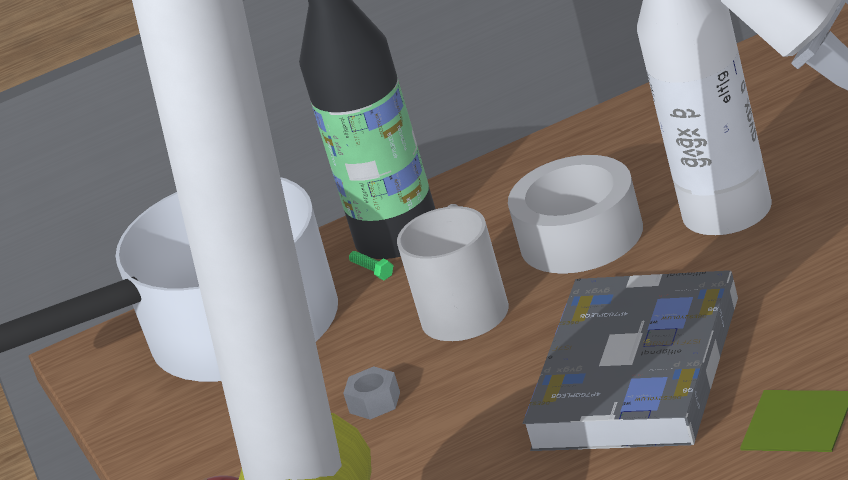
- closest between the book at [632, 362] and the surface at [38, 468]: The book at [632, 362]
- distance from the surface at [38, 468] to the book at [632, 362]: 78 cm
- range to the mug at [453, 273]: 266 cm
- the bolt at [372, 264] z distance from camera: 280 cm
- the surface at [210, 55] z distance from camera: 212 cm
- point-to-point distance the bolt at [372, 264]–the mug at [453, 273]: 16 cm
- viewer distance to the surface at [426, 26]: 309 cm
